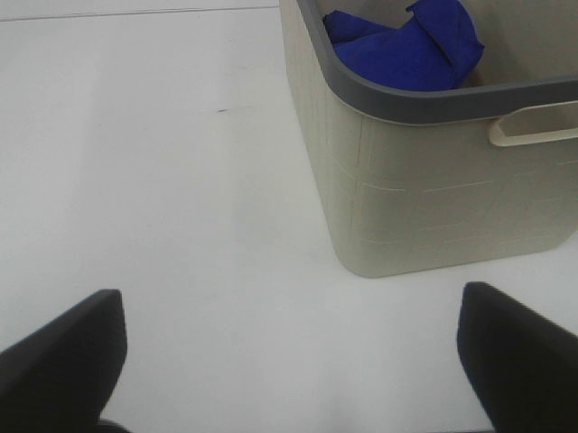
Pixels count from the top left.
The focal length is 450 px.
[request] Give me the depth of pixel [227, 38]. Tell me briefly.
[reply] Measured from the camera, pixel [227, 38] is 0.64 m away.
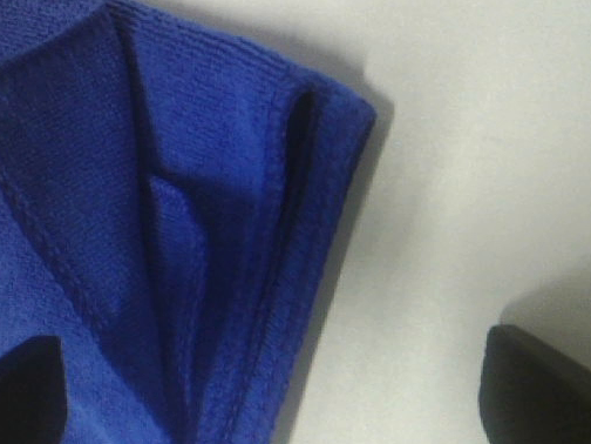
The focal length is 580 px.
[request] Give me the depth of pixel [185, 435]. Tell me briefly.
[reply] Measured from the camera, pixel [185, 435] is 0.15 m away.
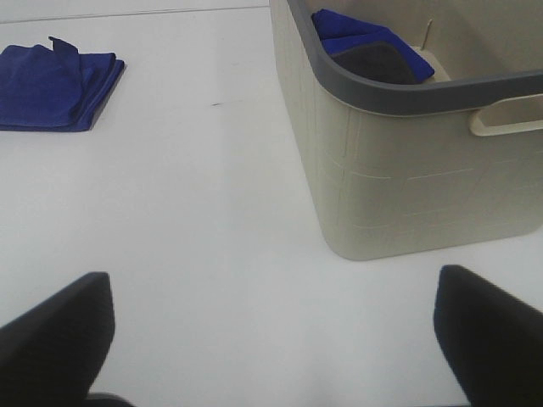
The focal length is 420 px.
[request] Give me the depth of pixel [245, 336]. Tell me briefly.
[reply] Measured from the camera, pixel [245, 336] is 0.36 m away.
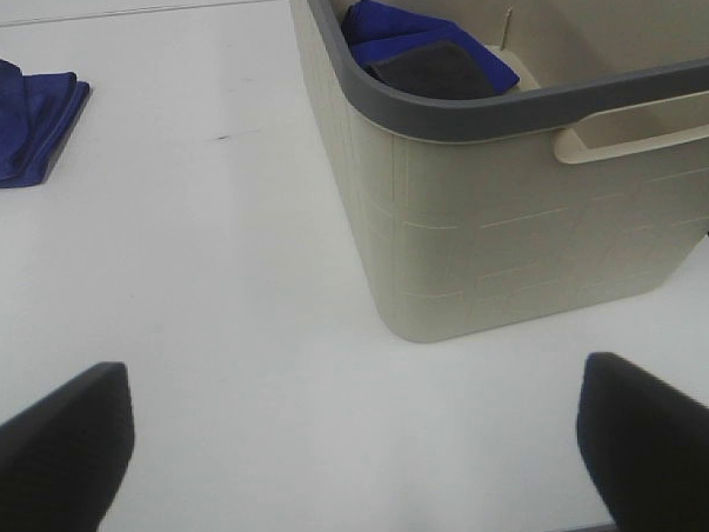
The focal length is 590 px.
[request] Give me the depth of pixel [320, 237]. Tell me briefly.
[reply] Measured from the camera, pixel [320, 237] is 0.47 m away.
